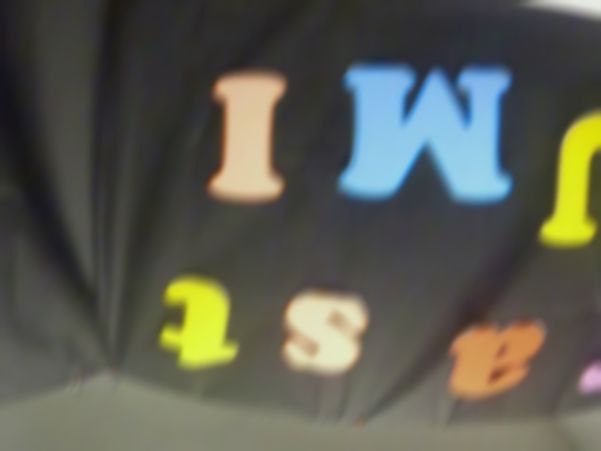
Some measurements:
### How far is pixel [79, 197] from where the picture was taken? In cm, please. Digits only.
80.8

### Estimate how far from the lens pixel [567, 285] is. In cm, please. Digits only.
73.9

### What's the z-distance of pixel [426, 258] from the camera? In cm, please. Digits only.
78.7

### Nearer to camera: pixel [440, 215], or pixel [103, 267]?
pixel [440, 215]

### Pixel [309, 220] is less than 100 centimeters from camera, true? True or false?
True

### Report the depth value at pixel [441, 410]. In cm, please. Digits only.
89.8

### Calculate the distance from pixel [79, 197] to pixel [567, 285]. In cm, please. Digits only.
108.6

